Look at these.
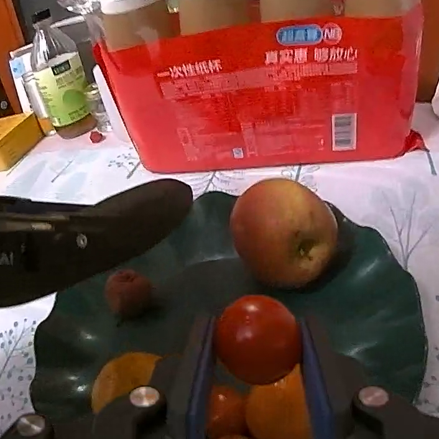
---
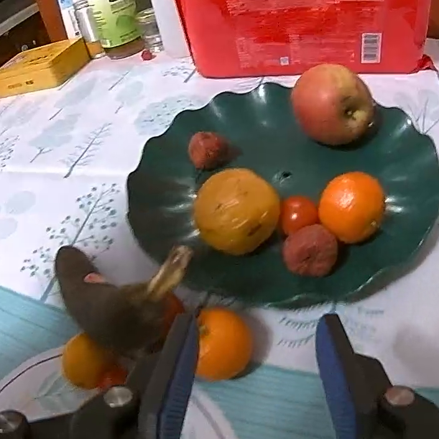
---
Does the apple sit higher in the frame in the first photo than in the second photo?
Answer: no
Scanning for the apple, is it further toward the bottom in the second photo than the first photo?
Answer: no
